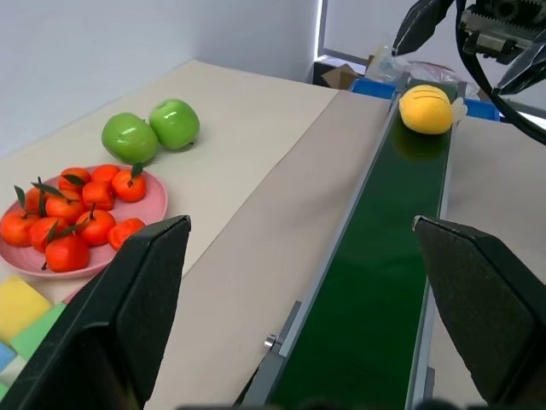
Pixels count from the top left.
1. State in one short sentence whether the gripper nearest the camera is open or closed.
The gripper nearest the camera is open.
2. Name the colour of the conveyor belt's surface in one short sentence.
The conveyor belt's surface is dark green.
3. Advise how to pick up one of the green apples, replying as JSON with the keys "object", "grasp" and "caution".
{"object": "green apple", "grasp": "Close the fingers gently around opposite sides at its widest part.", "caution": "It is round and may roll, and another apple sits right beside it, so avoid knocking that one."}
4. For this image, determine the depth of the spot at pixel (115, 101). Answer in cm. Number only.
67.3
